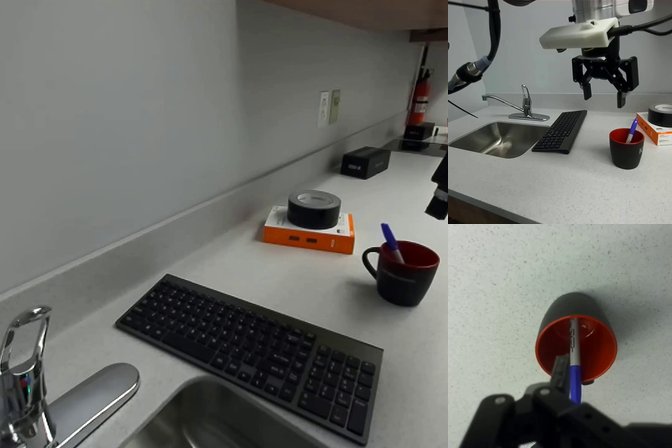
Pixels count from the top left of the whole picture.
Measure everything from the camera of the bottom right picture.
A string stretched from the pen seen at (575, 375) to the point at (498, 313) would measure 14.1cm.
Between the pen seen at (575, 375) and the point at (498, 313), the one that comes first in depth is the pen seen at (575, 375).
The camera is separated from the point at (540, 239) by 30.1cm.
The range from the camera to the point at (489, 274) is 32.5cm.
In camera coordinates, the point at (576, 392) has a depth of 27.8cm.
